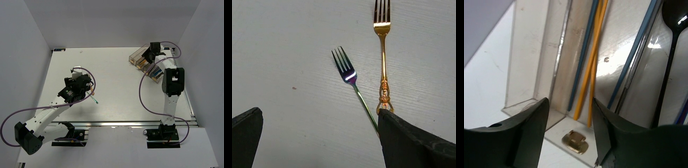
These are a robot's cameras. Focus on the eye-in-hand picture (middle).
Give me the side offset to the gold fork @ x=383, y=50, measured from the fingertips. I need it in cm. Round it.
It's 9 centimetres right.
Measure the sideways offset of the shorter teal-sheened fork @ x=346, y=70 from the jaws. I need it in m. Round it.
0.04 metres right.
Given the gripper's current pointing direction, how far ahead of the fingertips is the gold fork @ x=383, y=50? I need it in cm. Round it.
Approximately 18 centimetres.
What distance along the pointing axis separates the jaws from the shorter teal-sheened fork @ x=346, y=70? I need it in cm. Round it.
About 16 centimetres.
